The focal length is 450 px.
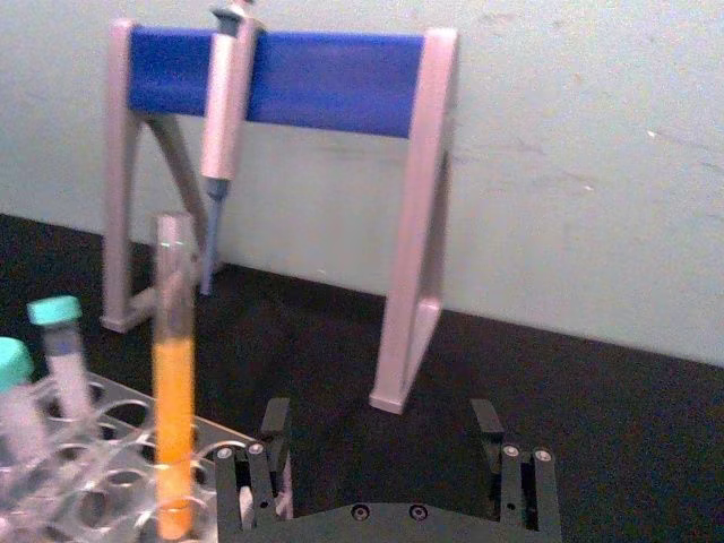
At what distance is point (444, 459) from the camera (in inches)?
12.41

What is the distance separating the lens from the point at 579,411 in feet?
1.188

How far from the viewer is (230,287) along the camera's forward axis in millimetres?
522

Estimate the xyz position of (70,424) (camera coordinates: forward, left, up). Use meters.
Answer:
(0.253, 0.166, -0.088)

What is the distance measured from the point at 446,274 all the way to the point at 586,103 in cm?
20.6

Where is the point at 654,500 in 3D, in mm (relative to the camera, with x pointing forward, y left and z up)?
(292, -195, -151)

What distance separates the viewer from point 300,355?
16.32 inches

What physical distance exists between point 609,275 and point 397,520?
40.7cm

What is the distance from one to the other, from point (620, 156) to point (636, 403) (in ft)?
0.695

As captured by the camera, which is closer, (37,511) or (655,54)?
(37,511)

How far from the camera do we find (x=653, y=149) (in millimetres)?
375

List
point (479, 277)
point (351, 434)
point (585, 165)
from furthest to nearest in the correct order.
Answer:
point (479, 277), point (585, 165), point (351, 434)

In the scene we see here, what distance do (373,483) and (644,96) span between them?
1.209ft

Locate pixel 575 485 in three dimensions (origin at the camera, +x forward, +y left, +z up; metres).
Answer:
(0.300, -0.147, -0.146)

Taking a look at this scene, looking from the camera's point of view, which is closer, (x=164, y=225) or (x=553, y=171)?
(x=164, y=225)

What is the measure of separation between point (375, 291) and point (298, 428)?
8.73 inches

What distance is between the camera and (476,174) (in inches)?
16.95

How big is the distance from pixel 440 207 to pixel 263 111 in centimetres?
16.6

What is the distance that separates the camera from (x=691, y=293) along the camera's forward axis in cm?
40.9

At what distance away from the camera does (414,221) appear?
1.038ft

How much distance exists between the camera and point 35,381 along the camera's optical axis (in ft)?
1.205

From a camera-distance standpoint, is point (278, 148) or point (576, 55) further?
point (278, 148)

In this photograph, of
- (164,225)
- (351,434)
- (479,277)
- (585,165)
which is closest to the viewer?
(164,225)
